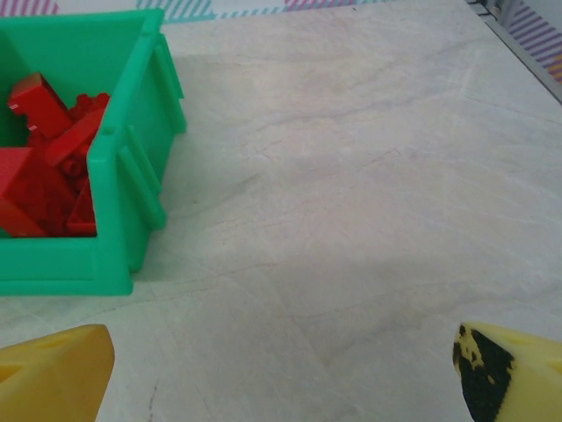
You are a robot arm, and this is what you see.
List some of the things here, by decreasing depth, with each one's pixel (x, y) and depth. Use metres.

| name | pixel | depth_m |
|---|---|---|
| red plastic block | [85, 104] | 0.262 |
| green plastic bin | [126, 56] | 0.245 |
| red plastic block | [32, 97] | 0.221 |
| red plastic block | [68, 152] | 0.214 |
| red plastic block | [82, 221] | 0.196 |
| red plastic block | [36, 200] | 0.174 |

